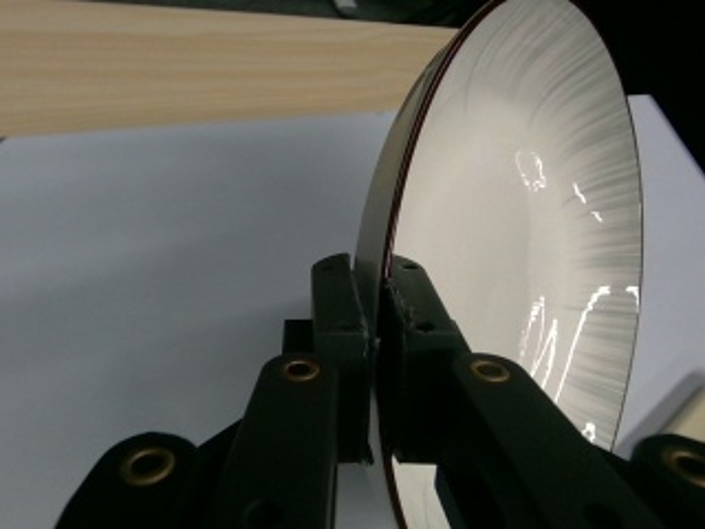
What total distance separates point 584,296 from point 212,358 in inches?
6.12

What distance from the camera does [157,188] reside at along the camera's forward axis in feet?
0.645

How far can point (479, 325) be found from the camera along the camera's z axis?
0.611 ft

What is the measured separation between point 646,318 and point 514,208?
0.228 m

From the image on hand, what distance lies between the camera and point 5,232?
16.1cm

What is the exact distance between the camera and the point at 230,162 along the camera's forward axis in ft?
0.731

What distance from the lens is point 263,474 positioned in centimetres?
5.2

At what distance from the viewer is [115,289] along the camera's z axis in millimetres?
172

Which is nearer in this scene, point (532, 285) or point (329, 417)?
point (329, 417)

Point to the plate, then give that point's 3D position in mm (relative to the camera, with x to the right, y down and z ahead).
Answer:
[516,241], at (65, -9, 196)

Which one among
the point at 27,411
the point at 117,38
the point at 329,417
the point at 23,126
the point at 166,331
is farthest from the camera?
the point at 117,38

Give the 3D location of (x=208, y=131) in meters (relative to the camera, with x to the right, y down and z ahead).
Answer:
(-0.069, -0.064, 0.225)

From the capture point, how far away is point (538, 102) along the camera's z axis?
186 mm

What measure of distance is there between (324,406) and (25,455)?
130mm

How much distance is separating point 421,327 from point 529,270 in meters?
0.131

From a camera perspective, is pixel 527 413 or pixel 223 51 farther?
pixel 223 51

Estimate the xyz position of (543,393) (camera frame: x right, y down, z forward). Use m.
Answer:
(0.026, 0.018, 0.068)

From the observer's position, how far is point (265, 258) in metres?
0.205
